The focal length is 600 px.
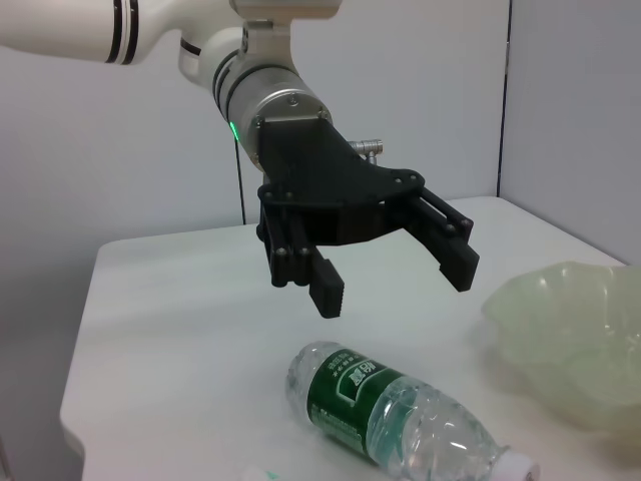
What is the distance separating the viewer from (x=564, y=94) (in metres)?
0.77

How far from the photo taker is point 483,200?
940 mm

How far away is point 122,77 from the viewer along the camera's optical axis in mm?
779

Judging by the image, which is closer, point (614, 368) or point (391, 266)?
point (614, 368)

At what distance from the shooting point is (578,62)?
73.7 centimetres

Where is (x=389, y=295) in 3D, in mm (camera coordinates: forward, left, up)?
(652, -67, -57)

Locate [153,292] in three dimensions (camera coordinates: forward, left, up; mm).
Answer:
(678, 193, -56)

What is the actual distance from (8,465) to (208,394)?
0.63 meters

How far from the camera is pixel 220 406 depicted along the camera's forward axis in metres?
0.48

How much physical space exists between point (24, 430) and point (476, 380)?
28.82 inches

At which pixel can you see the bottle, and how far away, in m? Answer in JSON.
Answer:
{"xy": [391, 415], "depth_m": 0.386}

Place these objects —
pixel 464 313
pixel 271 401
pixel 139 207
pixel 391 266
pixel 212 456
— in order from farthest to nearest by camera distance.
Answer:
pixel 139 207 > pixel 391 266 > pixel 464 313 > pixel 271 401 > pixel 212 456

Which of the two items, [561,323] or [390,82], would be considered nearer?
[561,323]

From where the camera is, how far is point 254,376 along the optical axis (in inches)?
20.36

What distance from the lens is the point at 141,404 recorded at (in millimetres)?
487

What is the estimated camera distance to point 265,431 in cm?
45.0

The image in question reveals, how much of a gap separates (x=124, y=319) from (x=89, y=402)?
0.458 feet

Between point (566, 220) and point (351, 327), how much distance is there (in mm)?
379
